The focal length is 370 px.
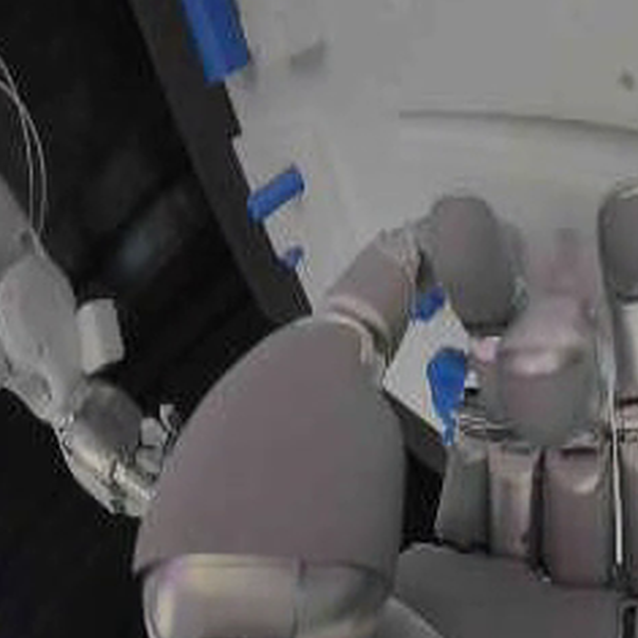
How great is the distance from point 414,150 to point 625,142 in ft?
0.288

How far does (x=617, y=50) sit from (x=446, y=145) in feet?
0.239

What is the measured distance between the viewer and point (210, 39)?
212 millimetres

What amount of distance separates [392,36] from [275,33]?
0.204ft

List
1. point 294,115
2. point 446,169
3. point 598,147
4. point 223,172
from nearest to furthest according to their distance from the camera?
point 598,147, point 446,169, point 294,115, point 223,172

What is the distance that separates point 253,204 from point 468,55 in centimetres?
14.5

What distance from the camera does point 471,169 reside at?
0.124m

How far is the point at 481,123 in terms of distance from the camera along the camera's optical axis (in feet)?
0.363

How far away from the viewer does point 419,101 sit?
12.6 cm

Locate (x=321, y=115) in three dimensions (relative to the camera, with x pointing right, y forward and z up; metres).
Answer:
(-0.002, 0.194, 0.089)

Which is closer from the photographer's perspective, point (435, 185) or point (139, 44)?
point (435, 185)

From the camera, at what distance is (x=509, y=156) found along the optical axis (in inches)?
4.21

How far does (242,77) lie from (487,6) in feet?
0.719

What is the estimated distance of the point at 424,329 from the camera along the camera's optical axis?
8.57 inches

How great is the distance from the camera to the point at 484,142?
11.3 centimetres

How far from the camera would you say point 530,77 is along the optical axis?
84 mm

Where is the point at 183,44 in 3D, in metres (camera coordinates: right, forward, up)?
(-0.161, 0.359, 0.233)

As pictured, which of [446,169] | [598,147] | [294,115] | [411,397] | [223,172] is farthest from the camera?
[223,172]

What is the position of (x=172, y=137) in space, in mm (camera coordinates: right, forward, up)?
(-275, 629, 257)

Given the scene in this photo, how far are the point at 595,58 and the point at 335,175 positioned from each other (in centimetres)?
15.5

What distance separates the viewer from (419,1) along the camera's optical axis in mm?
103

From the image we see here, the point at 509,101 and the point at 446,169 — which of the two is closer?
the point at 509,101

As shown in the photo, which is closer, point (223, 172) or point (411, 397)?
point (411, 397)
